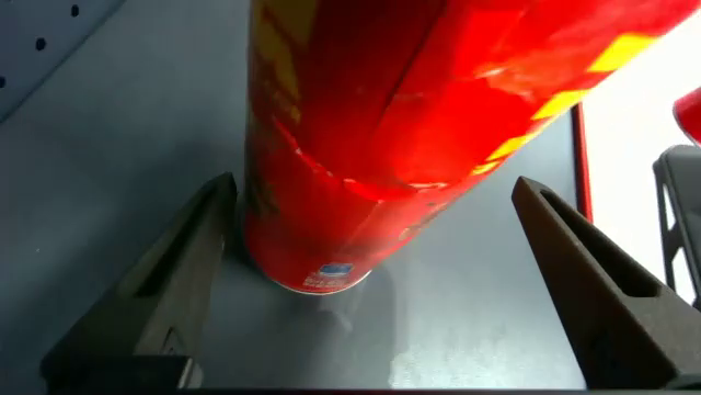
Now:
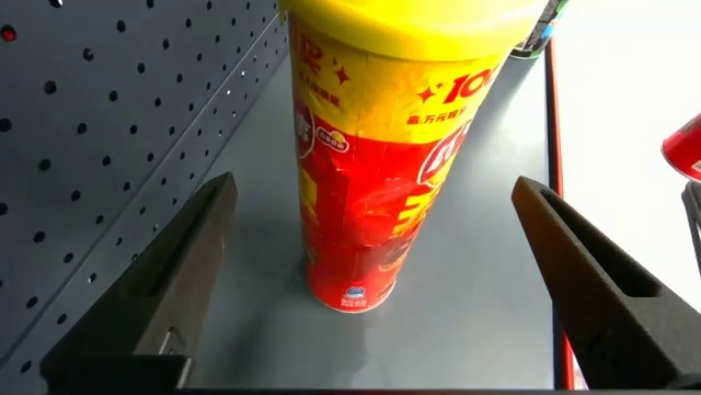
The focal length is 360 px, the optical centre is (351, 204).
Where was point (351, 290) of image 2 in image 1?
[328, 267]
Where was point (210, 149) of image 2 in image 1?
[81, 5]
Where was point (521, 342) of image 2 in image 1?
[555, 341]
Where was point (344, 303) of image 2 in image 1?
[309, 282]
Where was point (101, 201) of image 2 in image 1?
out of view
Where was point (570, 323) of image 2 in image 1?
on the gripper
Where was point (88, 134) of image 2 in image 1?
out of view
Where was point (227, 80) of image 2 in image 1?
out of view
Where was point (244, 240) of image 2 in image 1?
[137, 166]
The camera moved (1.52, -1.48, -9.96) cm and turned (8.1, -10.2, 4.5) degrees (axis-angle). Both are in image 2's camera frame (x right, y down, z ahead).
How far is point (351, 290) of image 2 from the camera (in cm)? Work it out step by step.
In image 1: (328, 267)
Lens distortion: small
Corrected for the turn = (328, 267) rotated by (-8.1, 10.2, -4.5) degrees = (400, 321)
Parallax in x = 400 - 351 = 49 px
Pixels from centre = 400 - 351 = 49 px
Depth = (focal length * move right - pixels from centre * move ahead) / parallax = (360 * 1.52 - 49 * (-9.96)) / 49 = (547.2 - (-488.04)) / 49 = 1035.24 / 49 = 21.1 cm
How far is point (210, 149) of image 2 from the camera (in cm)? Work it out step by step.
In image 1: (81, 5)
Lens distortion: small
Corrected for the turn = (81, 5) rotated by (-8.1, 10.2, -4.5) degrees = (172, 99)
Parallax in y = 99 - 149 = -50 px
Pixels from centre = 99 - 204 = -105 px
Depth = (focal length * move down - pixels from centre * move ahead) / parallax = (360 * (-1.48) - (-105) * (-9.96)) / (-50) = (-532.8 - 1045.8) / (-50) = -1578.6 / (-50) = 31.6 cm
